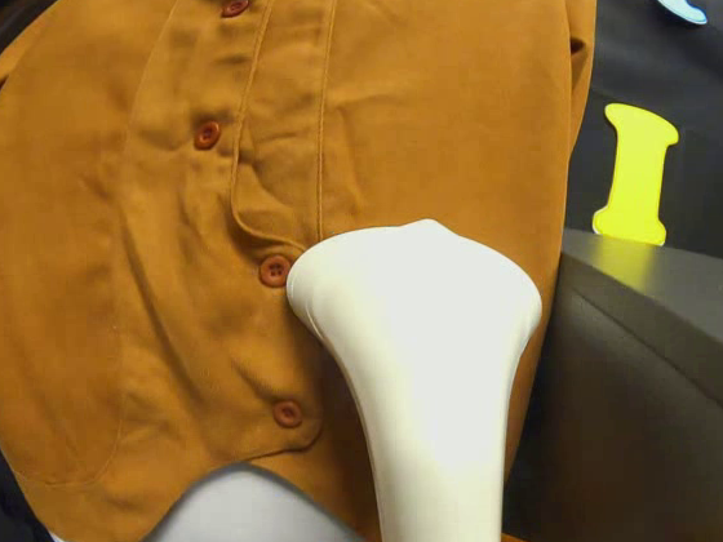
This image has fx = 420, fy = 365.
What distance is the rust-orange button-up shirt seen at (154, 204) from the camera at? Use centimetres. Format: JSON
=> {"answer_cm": 19.9}
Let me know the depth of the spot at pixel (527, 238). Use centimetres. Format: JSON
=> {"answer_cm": 19.6}
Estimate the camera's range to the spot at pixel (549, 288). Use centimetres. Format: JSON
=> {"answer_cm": 19.4}
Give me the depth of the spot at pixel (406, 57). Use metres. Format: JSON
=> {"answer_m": 0.188}
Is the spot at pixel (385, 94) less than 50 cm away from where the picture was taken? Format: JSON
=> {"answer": true}
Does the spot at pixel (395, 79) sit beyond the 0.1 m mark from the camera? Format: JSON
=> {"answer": true}
